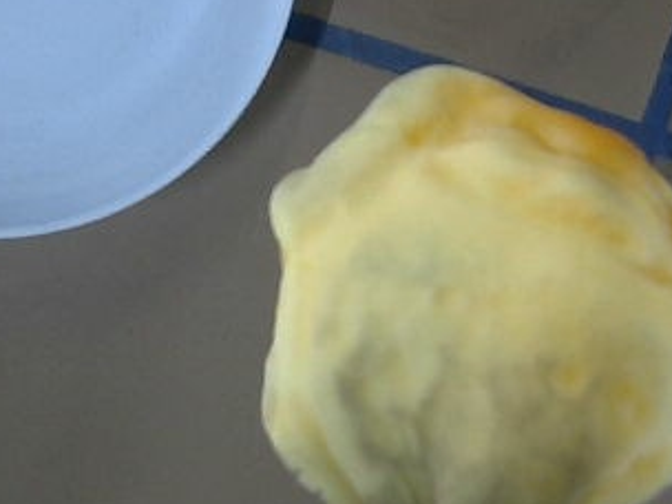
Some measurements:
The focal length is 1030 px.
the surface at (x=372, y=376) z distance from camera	15.4 cm
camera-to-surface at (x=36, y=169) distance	36.8 cm
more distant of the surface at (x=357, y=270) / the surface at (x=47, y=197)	The surface at (x=47, y=197)
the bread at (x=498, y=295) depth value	15.2 cm
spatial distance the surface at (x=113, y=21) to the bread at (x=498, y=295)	24.2 cm
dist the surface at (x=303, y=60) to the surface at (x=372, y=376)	22.3 cm
